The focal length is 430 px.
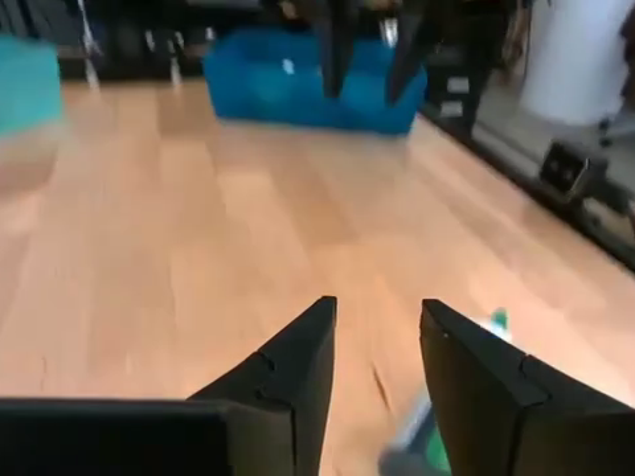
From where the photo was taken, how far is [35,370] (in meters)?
0.229

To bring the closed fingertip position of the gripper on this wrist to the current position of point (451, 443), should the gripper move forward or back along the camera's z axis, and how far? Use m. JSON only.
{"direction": "back", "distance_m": 0.027}

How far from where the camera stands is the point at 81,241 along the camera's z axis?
320 millimetres

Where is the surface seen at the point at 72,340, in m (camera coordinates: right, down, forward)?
(-0.138, 0.058, 0.246)

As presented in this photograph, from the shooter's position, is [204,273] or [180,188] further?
[180,188]

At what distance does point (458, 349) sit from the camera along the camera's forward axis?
0.078 m

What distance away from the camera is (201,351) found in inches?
9.63

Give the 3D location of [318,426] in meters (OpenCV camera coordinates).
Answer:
(0.000, 0.035, 0.079)

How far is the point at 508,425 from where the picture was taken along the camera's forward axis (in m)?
0.060

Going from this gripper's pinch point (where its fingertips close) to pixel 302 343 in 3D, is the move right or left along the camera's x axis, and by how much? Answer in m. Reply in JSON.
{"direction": "left", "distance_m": 0.018}

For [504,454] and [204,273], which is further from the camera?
[204,273]

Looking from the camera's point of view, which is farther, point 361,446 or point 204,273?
point 204,273

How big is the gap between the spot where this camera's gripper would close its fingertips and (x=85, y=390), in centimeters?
18.3

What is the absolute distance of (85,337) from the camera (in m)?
0.248

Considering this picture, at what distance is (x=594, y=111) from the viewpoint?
2998 mm

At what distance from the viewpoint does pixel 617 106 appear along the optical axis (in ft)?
9.746

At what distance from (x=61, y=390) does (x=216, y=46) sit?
1.450 feet

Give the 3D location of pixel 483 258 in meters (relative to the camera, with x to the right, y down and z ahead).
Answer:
(0.130, 0.016, 0.328)

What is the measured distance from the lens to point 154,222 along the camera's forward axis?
34.4cm

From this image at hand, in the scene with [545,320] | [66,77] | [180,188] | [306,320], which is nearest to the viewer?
[306,320]

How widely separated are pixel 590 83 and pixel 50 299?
352.3 centimetres

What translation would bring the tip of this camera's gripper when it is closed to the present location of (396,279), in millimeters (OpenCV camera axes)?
(41, 9, 194)

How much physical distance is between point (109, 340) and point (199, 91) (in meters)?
0.444

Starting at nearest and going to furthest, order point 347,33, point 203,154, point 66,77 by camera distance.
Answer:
1. point 347,33
2. point 203,154
3. point 66,77

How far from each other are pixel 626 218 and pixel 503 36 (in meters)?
0.545

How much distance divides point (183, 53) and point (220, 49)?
129 millimetres

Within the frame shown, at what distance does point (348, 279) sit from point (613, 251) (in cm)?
22.8
